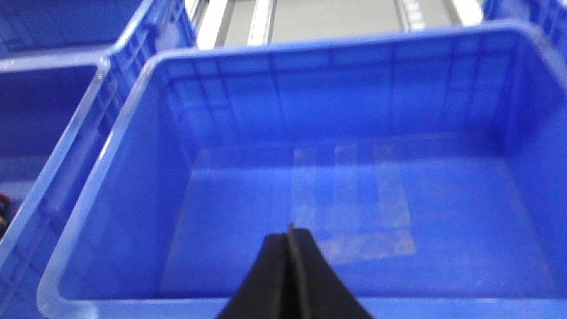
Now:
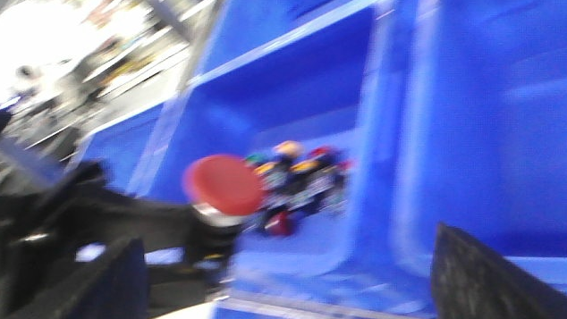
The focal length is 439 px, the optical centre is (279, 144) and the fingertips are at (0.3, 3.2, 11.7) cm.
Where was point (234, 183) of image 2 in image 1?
out of view
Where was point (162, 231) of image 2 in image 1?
out of view
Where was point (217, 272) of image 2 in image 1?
out of view
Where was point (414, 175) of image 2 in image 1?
[75, 227]
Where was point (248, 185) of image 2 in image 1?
out of view
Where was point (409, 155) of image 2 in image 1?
[79, 207]
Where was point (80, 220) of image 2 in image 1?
out of view
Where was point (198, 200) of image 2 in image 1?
out of view
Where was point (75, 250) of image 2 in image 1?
out of view
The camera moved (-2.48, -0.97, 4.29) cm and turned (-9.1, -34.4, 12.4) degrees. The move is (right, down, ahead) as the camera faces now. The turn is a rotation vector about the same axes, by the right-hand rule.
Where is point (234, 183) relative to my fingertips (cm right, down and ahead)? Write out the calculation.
Match in image 1: out of view, so can't triangulate
Depth by eye ≈ 20.2 cm
Right of the camera = (x − centre x) × depth ÷ focal length = (234 − 279) × 20.2 ÷ 439 = -2.1 cm
Down from the camera = (y − centre y) × depth ÷ focal length = (183 − 144) × 20.2 ÷ 439 = 1.8 cm
From the fingertips = (right, down, depth) − fingertips = (-2.1, 1.8, 20.2) − (0.3, 3.2, 11.7) = (-2.4, -1.4, 8.5) cm
Would the fingertips close on that exact spot? no
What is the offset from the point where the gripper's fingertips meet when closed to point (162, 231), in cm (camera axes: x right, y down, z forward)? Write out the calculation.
Match in image 1: out of view, so can't triangulate
Depth by eye ≈ 22.9 cm
Right of the camera = (x − centre x) × depth ÷ focal length = (162 − 279) × 22.9 ÷ 439 = -6.1 cm
Down from the camera = (y − centre y) × depth ÷ focal length = (231 − 144) × 22.9 ÷ 439 = 4.5 cm
From the fingertips = (right, down, depth) − fingertips = (-6.1, 4.5, 22.9) − (0.3, 3.2, 11.7) = (-6.4, 1.3, 11.2) cm
Would the fingertips close on that exact spot? no
